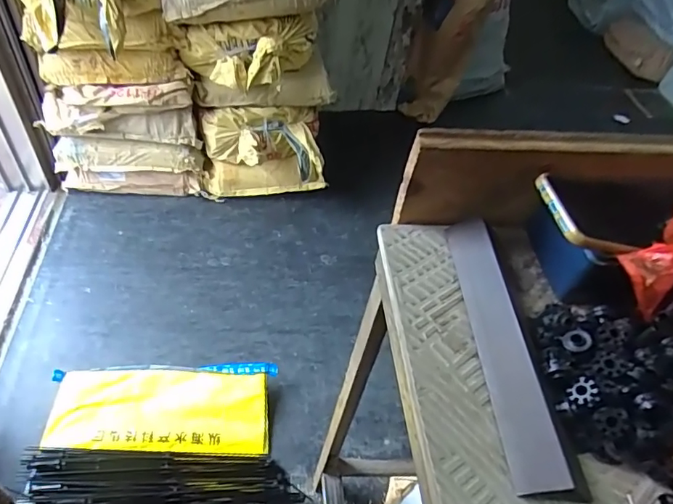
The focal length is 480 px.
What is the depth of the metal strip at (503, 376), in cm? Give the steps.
Opposite edges: (458, 225), (548, 495)
Real size ~ 22.4 cm
Size in pixels = sqrt((548 - 458)**2 + (495 - 225)**2) = 285 px
Distance = focal length * real size / size in pixels = 480 * 22.4 / 285 = 37.7 cm
